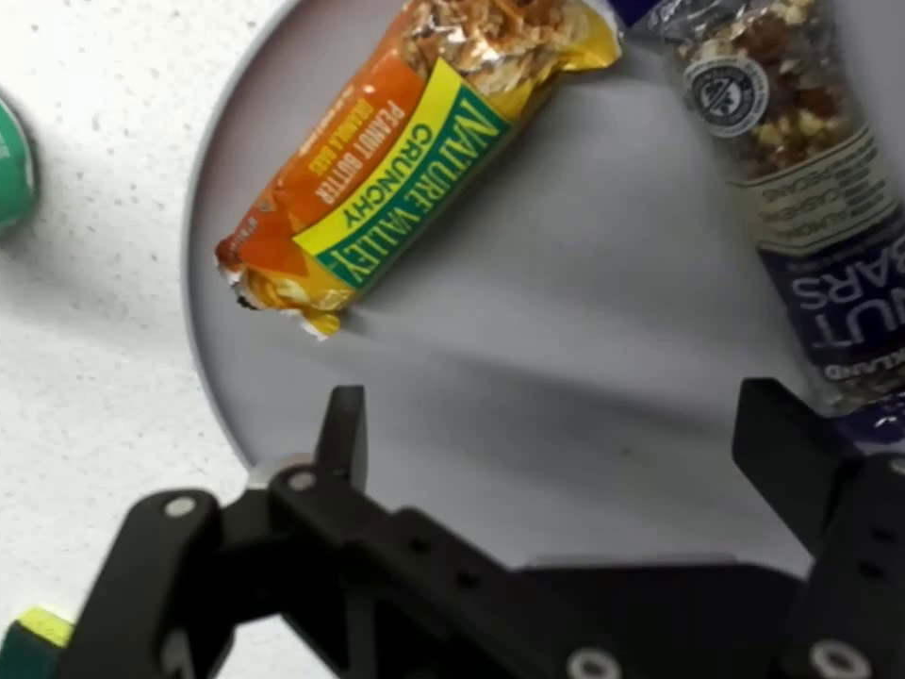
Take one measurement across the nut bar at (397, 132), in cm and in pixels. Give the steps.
Actual size ≈ 3.9 cm
Edges: (349, 83), (455, 192)
Size in the image = √((455 - 349)² + (192 - 83)²) = 152 px
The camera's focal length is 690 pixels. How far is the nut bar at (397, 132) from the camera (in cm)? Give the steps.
Distance from the camera = focal length × actual size / size in the image = 690 × 3.9 / 152 = 17.7 cm
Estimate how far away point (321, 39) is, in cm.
18.4
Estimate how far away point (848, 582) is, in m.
0.080
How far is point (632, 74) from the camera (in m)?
0.183
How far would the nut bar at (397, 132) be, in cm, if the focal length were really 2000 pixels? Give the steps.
Distance from the camera = focal length × actual size / size in the image = 2000 × 3.9 / 152 = 51.3 cm
